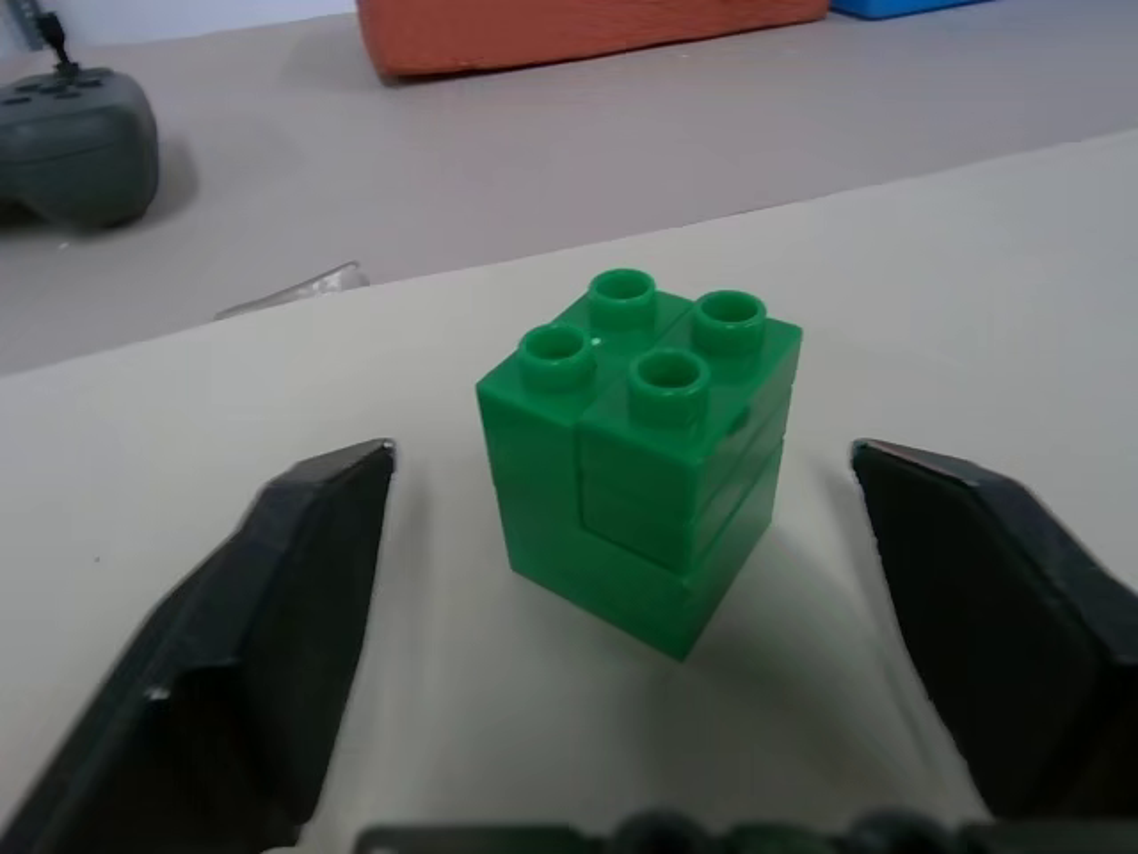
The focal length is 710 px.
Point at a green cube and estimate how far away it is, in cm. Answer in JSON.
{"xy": [635, 454], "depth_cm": 7.7}
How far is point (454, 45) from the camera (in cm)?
30.9
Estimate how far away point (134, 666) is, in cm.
6.1
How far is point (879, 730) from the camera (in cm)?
8.6
